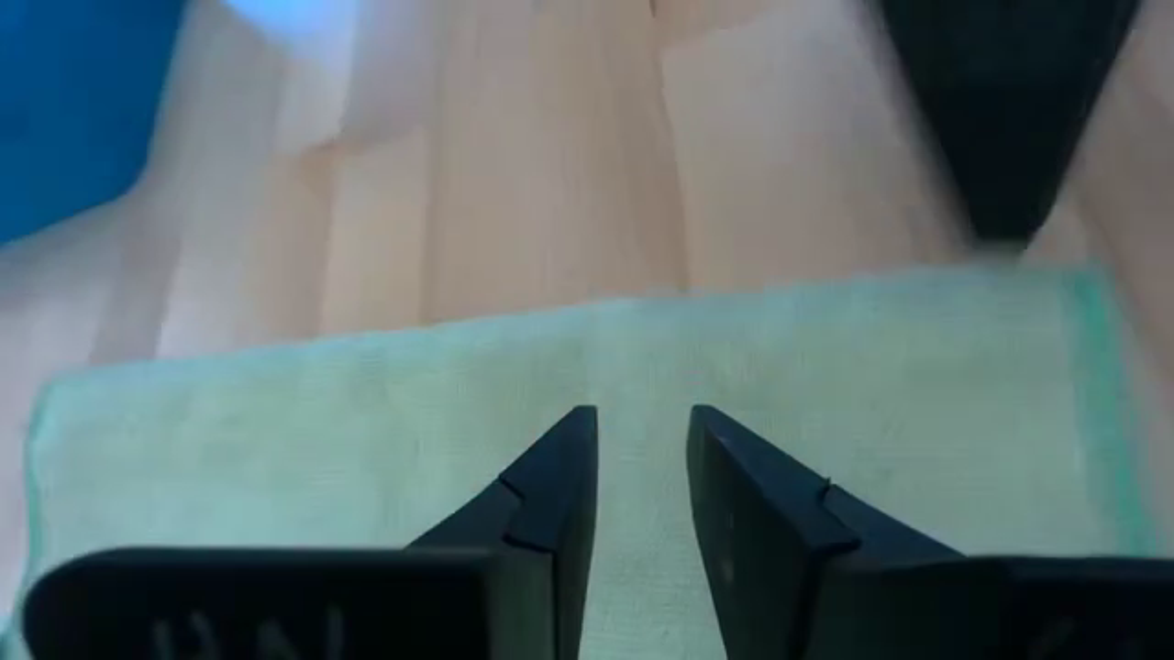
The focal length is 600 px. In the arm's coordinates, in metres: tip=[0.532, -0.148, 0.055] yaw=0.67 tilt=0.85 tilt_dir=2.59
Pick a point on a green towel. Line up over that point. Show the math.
Green towel: at (930, 378)
Where the gripper would land: (702, 485)
Gap right in the picture: about 0.056 m
Gap up in the picture: about 0.019 m
Picture right, in the arm's axes = (cos(yaw), sin(yaw)) = (cos(0.67), sin(0.67)) = (0.784, 0.621)
Picture up, in the arm's axes = (-sin(yaw), cos(yaw)) = (-0.621, 0.784)
Move = gap right * picture right + gap up * picture up = 0.056 * (0.784, 0.621) + 0.019 * (-0.621, 0.784) = (0.032, 0.050) m
Target = tip + move = (0.532, -0.148) + (0.032, 0.050) = (0.564, -0.098) m
Distance to move = sqrt(0.032^2 + 0.050^2) = 0.059 m
Lined up to begin with (within 0.02 m)? 0.059 >= 0.02, so no
